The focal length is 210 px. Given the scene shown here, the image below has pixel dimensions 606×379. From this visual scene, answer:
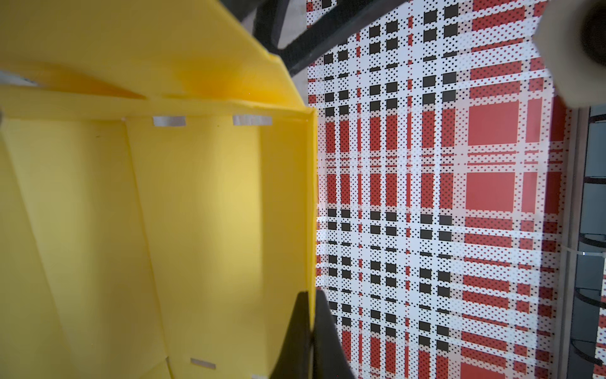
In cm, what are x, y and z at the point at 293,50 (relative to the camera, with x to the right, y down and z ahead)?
(-0.6, -5.3, 9.0)

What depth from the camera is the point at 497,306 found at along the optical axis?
1.329 ft

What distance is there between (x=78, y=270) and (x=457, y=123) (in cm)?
52.3

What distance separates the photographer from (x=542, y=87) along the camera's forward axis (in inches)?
13.89

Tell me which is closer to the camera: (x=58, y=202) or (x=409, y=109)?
(x=58, y=202)

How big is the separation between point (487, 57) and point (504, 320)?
0.457 m

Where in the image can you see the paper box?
(196, 213)

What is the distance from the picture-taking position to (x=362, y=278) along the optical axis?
1.655 feet

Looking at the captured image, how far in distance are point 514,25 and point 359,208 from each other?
0.403 meters

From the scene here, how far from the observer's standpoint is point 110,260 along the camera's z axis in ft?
0.398

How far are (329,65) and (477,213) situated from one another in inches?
16.49

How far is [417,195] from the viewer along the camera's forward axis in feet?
1.459

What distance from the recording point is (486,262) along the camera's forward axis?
40.7 cm

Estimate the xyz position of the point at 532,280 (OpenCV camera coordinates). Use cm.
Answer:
(40.5, 16.1, 38.1)

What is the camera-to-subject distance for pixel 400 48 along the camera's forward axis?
1.407ft

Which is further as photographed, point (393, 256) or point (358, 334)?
point (358, 334)

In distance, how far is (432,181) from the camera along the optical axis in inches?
16.97
